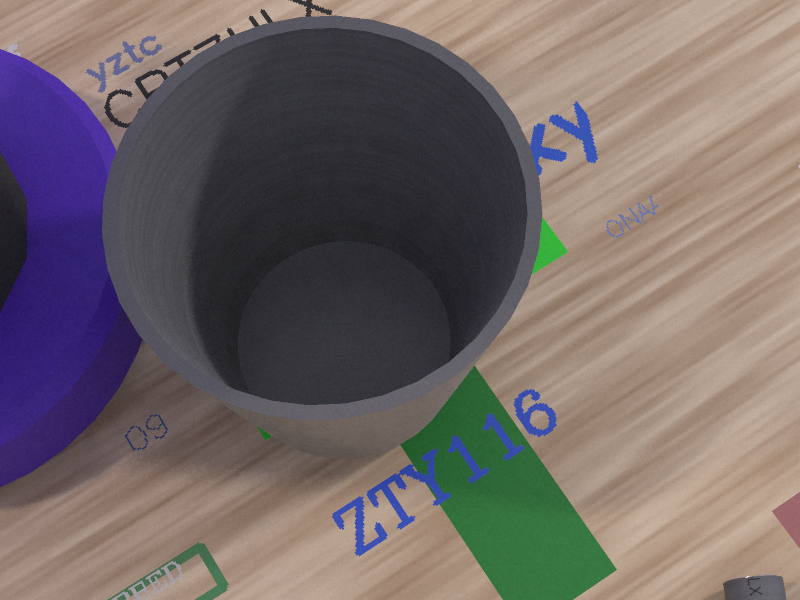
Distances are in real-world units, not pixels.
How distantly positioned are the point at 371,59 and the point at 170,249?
62 millimetres

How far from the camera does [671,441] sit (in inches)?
13.45

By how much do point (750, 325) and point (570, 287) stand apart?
0.160ft

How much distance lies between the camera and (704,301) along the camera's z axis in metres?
0.354

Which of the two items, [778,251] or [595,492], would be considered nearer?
[595,492]

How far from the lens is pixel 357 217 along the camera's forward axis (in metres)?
0.346

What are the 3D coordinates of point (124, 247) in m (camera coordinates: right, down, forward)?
(-0.056, -0.011, 0.267)

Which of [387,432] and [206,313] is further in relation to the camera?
[206,313]

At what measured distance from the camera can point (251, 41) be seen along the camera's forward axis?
279mm

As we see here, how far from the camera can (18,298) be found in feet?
1.049

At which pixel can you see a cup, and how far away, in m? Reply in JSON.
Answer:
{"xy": [323, 228], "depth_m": 0.350}

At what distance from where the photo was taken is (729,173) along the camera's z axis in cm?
36.7

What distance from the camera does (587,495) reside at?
33.7 centimetres

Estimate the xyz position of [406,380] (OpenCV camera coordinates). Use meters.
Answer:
(0.002, 0.021, 0.344)

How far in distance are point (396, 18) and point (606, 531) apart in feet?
0.522

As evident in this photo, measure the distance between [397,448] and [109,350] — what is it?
0.254 ft

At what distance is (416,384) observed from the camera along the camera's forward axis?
25.3 centimetres

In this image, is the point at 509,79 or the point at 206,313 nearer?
the point at 206,313
